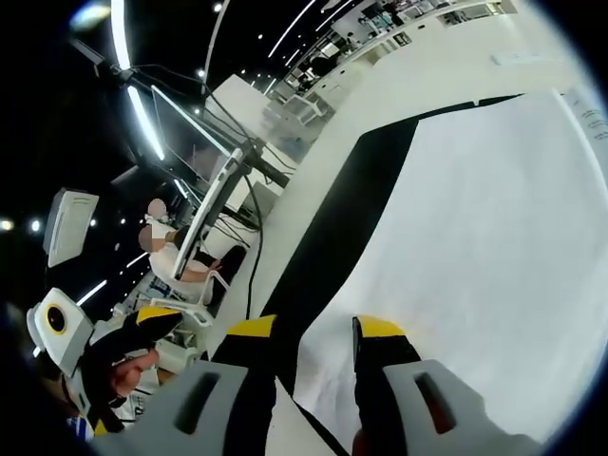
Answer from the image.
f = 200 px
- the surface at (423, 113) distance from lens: 18 centimeters
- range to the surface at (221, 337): 29 centimeters
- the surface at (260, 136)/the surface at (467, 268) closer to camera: The surface at (467, 268)
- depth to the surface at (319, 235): 22 centimeters
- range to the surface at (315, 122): 279 centimeters
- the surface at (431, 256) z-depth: 10 centimeters
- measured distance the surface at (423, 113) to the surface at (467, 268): 20 centimeters
